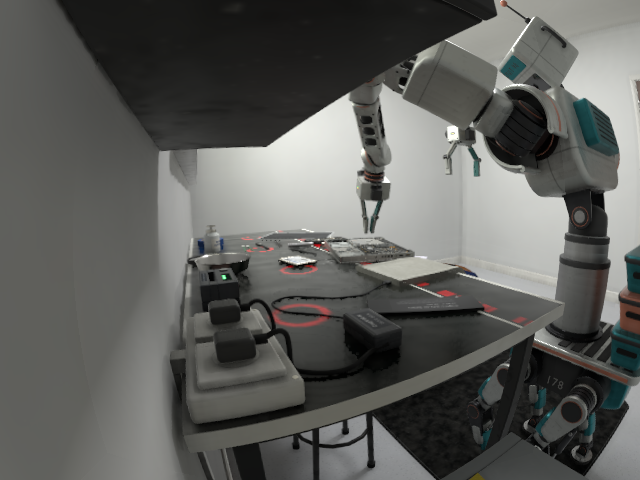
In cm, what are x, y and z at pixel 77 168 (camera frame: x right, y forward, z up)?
(-10.2, 10.3, 3.0)

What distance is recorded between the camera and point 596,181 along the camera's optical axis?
0.542 metres

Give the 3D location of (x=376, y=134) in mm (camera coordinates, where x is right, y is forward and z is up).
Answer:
(152, 805, 284)

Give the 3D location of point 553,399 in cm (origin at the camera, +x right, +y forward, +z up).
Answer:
(110.7, 106.7, -75.6)

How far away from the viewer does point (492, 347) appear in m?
0.363

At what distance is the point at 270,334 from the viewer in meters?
0.306

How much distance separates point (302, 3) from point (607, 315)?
2.961 metres

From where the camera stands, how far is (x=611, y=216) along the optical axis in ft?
6.456

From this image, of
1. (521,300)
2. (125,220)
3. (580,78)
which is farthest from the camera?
(580,78)

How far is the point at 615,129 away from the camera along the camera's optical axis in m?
1.790

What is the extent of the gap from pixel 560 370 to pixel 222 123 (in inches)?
37.26

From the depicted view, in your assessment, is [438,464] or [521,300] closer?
[521,300]

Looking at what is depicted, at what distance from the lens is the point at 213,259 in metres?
0.844

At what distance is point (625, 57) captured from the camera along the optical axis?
147.7 centimetres

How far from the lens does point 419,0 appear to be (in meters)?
0.089

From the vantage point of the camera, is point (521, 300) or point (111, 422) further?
point (521, 300)

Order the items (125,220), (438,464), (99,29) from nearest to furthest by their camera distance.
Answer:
(99,29)
(125,220)
(438,464)

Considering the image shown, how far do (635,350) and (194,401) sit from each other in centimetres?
83.5

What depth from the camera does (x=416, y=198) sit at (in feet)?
11.457

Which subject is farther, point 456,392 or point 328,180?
point 328,180

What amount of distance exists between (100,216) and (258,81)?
12.3 centimetres

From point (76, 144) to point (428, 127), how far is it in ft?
12.666

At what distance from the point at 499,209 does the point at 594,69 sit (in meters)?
1.945
